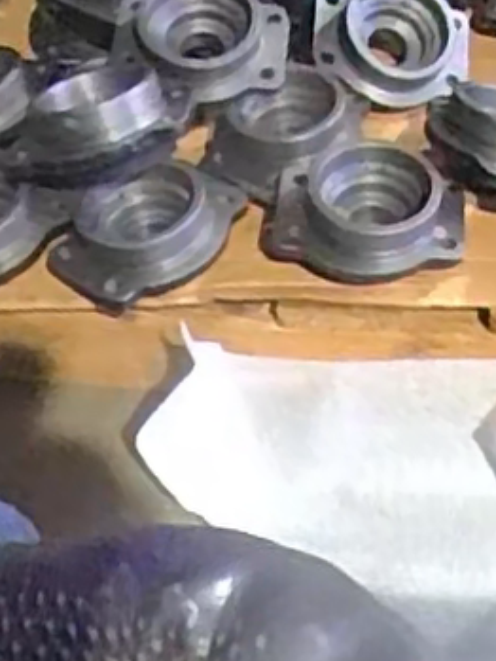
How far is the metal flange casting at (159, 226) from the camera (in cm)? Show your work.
Edge pixels: (190, 164), (100, 305)
Actual size ≈ 10.9 cm
Size in the image = √((190 - 100)² + (305 - 164)²) = 167 px
Focal length ≈ 1150 px
Distance = focal length × actual size / size in the image = 1150 × 10.9 / 167 = 75.1 cm
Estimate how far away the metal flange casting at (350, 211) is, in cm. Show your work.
Edge pixels: (263, 221), (464, 221)
Actual size ≈ 13.2 cm
Size in the image = 464 - 263 = 201 px
Distance = focal length × actual size / size in the image = 1150 × 13.2 / 201 = 75.5 cm
